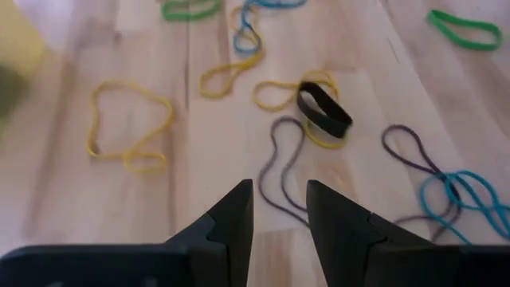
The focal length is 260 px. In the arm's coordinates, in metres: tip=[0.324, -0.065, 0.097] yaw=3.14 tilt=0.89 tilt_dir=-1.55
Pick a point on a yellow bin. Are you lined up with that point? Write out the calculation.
Yellow bin: at (21, 43)
Where the gripper would land if lowered straight down: (275, 237)
Gap right in the image ≈ -0.251 m
Gap up in the image ≈ 0.185 m
Image right, in the arm's axes = (cos(yaw), sin(yaw)) = (cos(3.14), sin(3.14)) = (-1.000, 0.002)
Image up, in the arm's axes = (-sin(yaw), cos(yaw)) = (-0.002, -1.000)
Move = gap right × image right + gap up × image up = -0.251 × (-1.000, 0.002) + 0.185 × (-0.002, -1.000) = (0.251, -0.186) m
New position = tip + move = (0.324, -0.065) + (0.251, -0.186) = (0.575, -0.251) m
Distance to move = √(0.251² + (-0.186)²) = 0.312 m
Lined up (within 0.02 m)? 0.312 ≥ 0.02, so no
